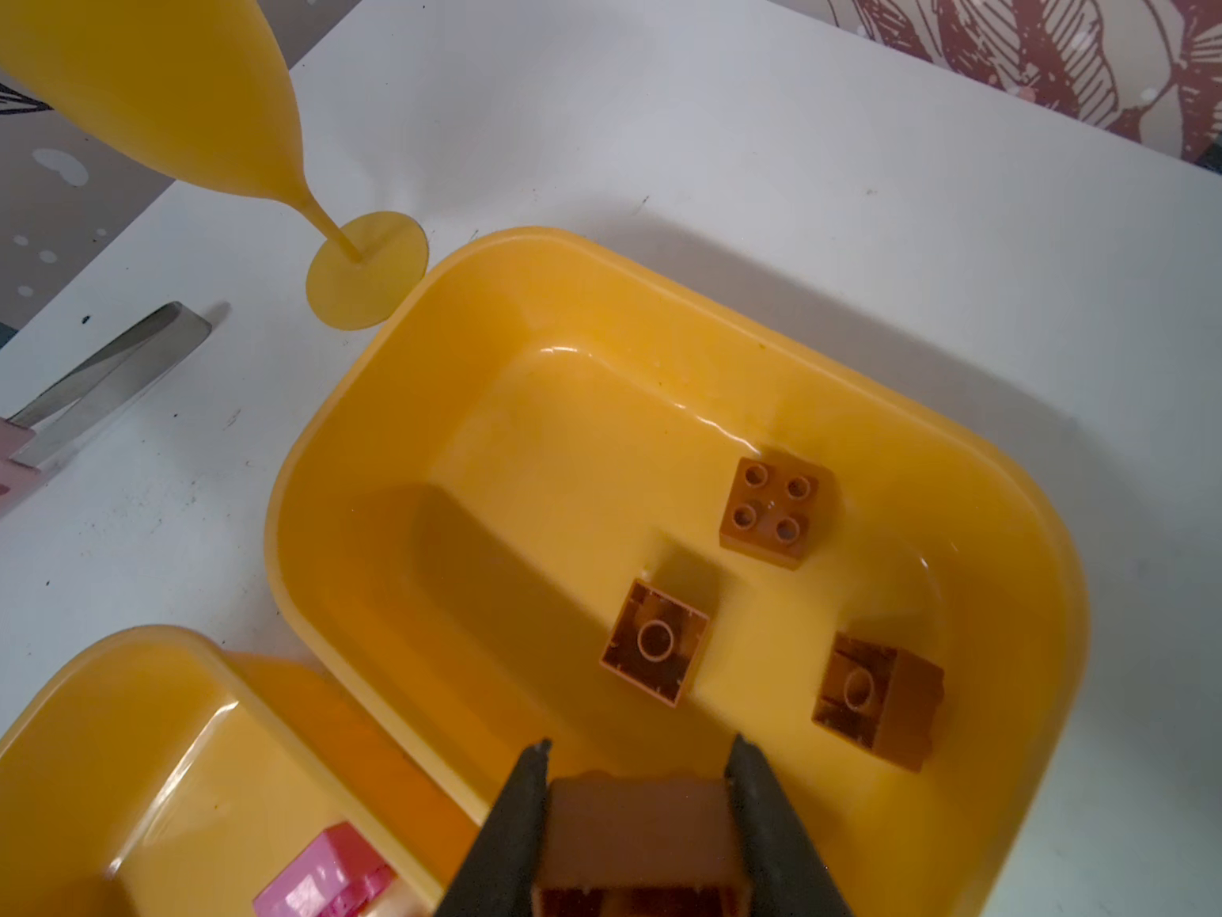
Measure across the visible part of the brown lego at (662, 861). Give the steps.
Real size ~ 2.7 cm
Edge pixels: (538, 861), (742, 861)
Apparent size = 742 - 538 = 204 px
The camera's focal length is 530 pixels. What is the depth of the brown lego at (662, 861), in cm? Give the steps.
Depth = focal length * real size / apparent size = 530 * 2.7 / 204 = 7.0 cm
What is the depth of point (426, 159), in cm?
32.6
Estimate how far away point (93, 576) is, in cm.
27.6
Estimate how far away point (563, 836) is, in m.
0.075
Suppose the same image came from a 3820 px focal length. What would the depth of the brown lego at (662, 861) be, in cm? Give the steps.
Depth = focal length * real size / apparent size = 3820 * 2.7 / 204 = 50.6 cm
